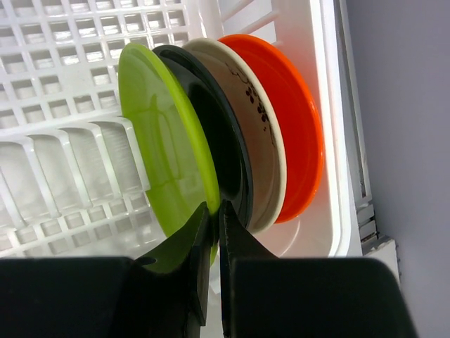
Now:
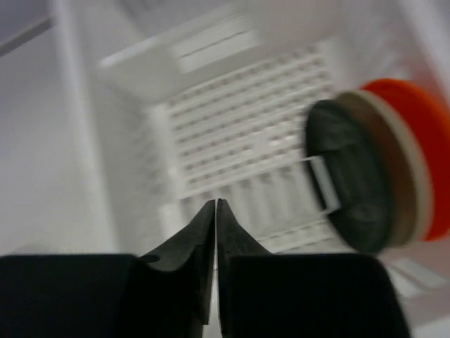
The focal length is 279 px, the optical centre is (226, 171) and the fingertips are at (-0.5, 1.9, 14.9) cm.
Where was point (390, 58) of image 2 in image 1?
[262, 13]
